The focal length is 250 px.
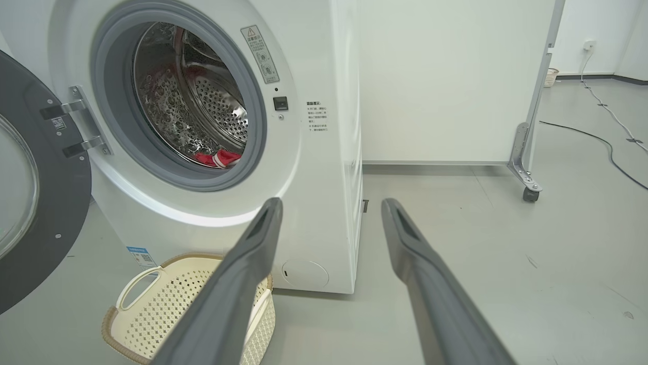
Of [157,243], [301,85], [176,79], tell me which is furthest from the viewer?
[176,79]

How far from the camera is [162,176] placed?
52.7 centimetres

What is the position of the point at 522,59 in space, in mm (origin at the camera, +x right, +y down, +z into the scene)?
(635, -393, 821)

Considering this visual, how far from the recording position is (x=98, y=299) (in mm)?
668

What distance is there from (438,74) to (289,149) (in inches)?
27.36

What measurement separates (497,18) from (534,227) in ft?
2.114

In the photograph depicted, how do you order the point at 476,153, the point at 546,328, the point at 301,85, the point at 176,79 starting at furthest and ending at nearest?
1. the point at 476,153
2. the point at 176,79
3. the point at 546,328
4. the point at 301,85

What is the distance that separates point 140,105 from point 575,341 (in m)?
1.013

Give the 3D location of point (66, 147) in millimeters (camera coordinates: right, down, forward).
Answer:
(-474, -65, 451)

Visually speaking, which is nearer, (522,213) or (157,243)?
(157,243)

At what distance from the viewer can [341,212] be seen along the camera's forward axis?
0.477m

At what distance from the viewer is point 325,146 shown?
1.382 ft

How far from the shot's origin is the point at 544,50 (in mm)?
802

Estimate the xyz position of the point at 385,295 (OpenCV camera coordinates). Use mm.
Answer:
(151, 278, 603)

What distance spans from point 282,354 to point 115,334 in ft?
1.035

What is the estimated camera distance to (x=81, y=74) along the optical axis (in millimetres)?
455

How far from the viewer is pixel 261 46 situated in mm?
387

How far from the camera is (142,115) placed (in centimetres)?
56.0

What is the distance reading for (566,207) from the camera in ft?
2.638

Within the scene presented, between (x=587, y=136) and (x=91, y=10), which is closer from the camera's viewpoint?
(x=91, y=10)

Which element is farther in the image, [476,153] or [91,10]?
[476,153]

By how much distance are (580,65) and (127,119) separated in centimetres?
332.9
